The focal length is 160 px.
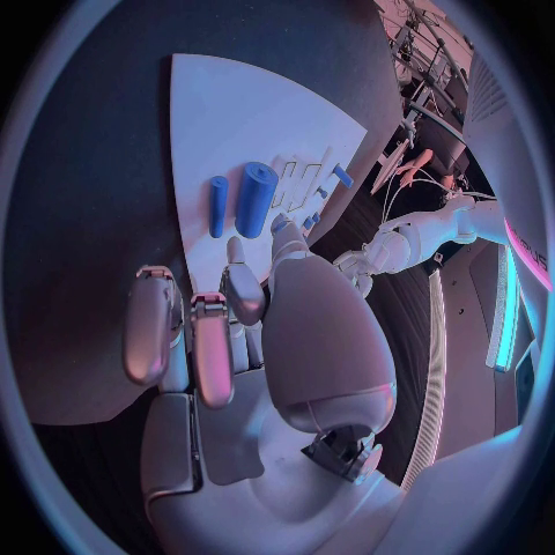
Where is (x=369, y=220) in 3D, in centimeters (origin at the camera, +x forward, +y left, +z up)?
(163.5, -117.9, 55.1)

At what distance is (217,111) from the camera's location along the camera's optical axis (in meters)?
0.078

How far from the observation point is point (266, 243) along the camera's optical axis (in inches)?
11.49

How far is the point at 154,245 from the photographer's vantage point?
114 millimetres

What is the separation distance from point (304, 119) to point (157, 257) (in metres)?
0.189

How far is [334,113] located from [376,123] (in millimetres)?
238

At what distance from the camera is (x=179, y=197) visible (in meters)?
0.101

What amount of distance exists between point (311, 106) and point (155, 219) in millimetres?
176

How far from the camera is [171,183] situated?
0.303ft

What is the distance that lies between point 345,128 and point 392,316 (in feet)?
5.277

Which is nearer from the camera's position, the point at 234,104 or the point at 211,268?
the point at 234,104

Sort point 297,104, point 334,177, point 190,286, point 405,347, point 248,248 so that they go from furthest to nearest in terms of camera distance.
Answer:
point 405,347
point 334,177
point 248,248
point 190,286
point 297,104

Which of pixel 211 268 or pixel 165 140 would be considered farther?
pixel 211 268

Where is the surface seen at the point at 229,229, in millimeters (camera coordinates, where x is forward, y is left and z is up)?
(177, 51, 45)

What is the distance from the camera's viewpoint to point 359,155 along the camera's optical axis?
1.101 ft

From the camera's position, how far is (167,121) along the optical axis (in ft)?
0.203

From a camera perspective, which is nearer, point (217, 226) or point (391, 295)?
point (217, 226)

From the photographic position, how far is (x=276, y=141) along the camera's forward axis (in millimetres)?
134

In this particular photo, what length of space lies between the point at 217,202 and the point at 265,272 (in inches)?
11.47

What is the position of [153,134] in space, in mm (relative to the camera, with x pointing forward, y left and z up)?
(61, 71, 67)

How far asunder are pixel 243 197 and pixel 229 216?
3.3 cm

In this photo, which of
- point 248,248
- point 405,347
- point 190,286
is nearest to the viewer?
point 190,286

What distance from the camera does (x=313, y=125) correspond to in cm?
15.0
